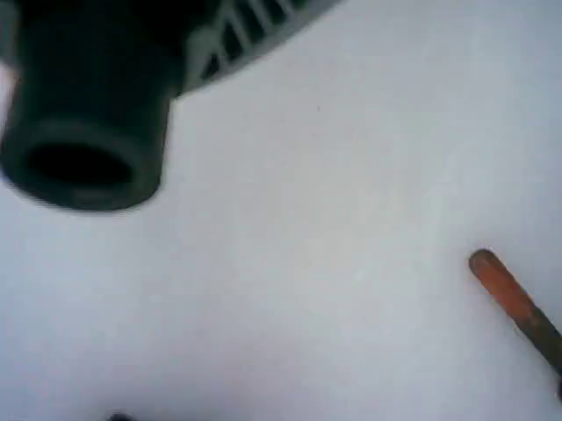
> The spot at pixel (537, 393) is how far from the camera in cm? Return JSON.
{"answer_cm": 21.9}
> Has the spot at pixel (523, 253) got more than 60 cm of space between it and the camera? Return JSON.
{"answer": false}
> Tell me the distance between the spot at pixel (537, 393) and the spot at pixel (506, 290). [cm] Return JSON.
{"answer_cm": 6.0}
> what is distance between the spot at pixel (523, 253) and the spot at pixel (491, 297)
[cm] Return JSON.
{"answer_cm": 3.3}
